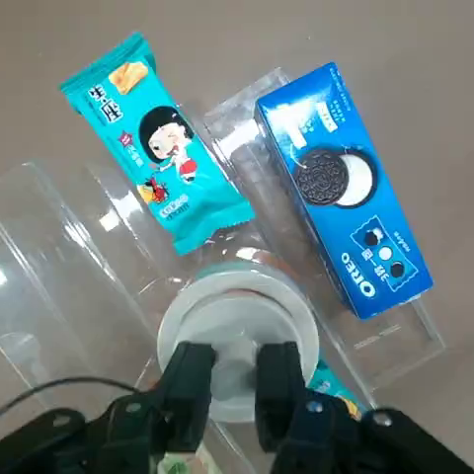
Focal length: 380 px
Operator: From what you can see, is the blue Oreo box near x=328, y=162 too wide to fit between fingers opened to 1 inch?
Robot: Yep
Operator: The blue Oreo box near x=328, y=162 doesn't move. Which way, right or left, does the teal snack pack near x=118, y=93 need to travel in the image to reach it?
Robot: Right
